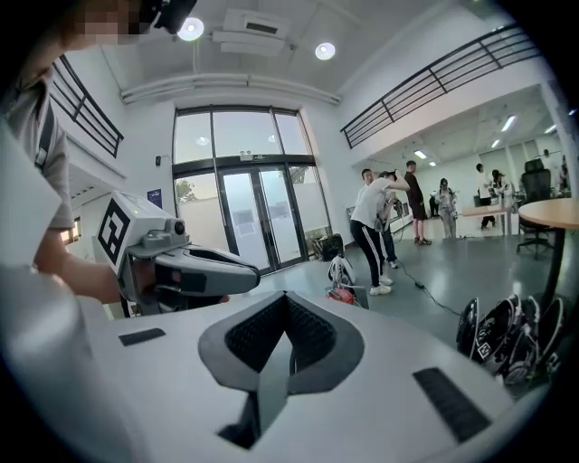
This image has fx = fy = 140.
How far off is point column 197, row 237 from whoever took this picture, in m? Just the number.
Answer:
2.50
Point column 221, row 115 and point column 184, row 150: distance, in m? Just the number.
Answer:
1.36
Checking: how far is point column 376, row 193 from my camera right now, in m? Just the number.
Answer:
1.28
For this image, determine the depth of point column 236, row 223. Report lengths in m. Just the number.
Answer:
2.82
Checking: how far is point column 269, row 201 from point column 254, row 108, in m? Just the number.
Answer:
2.76
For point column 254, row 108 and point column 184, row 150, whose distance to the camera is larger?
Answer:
point column 254, row 108
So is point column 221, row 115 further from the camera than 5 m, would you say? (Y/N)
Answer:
N
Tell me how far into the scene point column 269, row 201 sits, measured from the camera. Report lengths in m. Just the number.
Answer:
3.11
